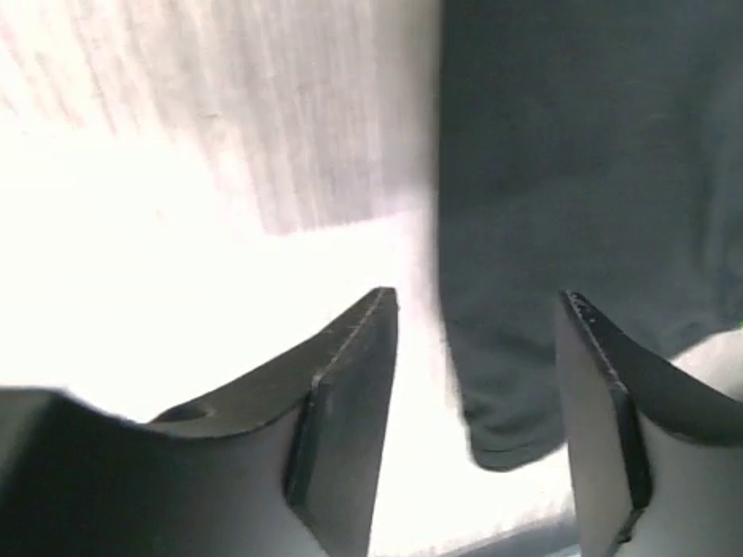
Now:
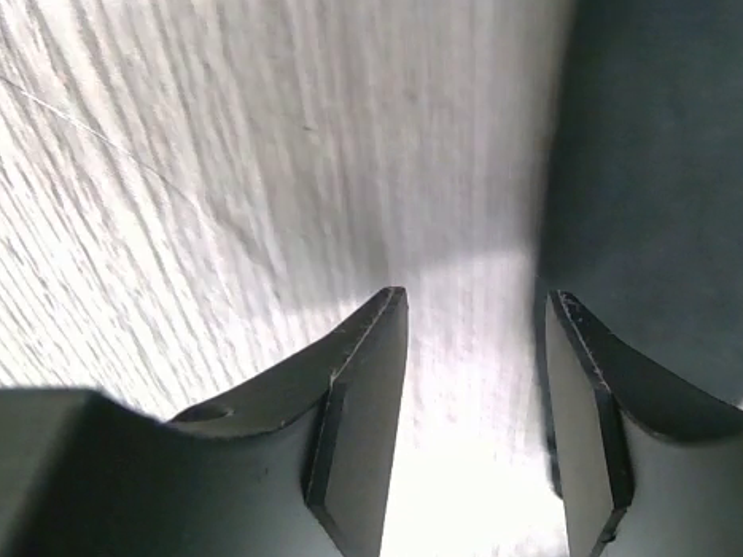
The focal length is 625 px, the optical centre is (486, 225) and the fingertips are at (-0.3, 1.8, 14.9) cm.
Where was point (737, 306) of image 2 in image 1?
[627, 281]
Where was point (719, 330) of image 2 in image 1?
[614, 303]
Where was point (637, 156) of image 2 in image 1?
[515, 142]
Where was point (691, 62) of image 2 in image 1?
[554, 57]
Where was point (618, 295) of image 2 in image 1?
[514, 270]
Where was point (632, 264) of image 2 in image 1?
[524, 242]
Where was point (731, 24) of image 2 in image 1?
[585, 23]
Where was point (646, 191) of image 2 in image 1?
[528, 174]
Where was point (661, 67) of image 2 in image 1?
[526, 62]
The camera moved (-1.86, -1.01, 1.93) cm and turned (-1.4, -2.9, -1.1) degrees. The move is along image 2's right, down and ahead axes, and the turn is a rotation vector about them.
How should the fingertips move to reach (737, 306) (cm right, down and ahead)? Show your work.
In image 1: (627, 281)
Lens distortion: small
With the camera's turn undone = (627, 281) rotated by (1.4, 2.9, 1.1) degrees = (659, 269)
Parallax in x = 659 - 737 = -78 px
Pixels from centre = 659 - 486 = 173 px
Depth = (focal length × move right - pixels from centre × move ahead) / parallax = (625 × (-1.86) - 173 × 1.93) / (-78) = (-1162.5 - 333.89) / (-78) = -1496.39 / (-78) = 19.2 cm
Right of the camera = (x - centre x) × depth / focal length = (737 - 486) × 19.2 / 625 = 7.7 cm
Down from the camera = (y - centre y) × depth / focal length = (306 - 225) × 19.2 / 625 = 2.5 cm
From the fingertips = (right, down, depth) - fingertips = (7.7, 2.5, 19.2) - (-0.3, 1.8, 14.9) = (8.0, 0.7, 4.3) cm
Between the fingers? no
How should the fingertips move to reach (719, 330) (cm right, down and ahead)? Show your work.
In image 1: (614, 303)
Lens distortion: small
With the camera's turn undone = (614, 303) rotated by (1.4, 2.9, 1.1) degrees = (646, 291)
Parallax in x = 646 - 719 = -73 px
Pixels from centre = 646 - 486 = 160 px
Depth = (focal length × move right - pixels from centre × move ahead) / parallax = (625 × (-1.86) - 160 × 1.93) / (-73) = (-1162.5 - 308.8) / (-73) = -1471.3 / (-73) = 20.2 cm
Right of the camera = (x - centre x) × depth / focal length = (719 - 486) × 20.2 / 625 = 7.5 cm
Down from the camera = (y - centre y) × depth / focal length = (330 - 225) × 20.2 / 625 = 3.4 cm
From the fingertips = (right, down, depth) - fingertips = (7.5, 3.4, 20.2) - (-0.3, 1.8, 14.9) = (7.8, 1.6, 5.3) cm
Between the fingers? no
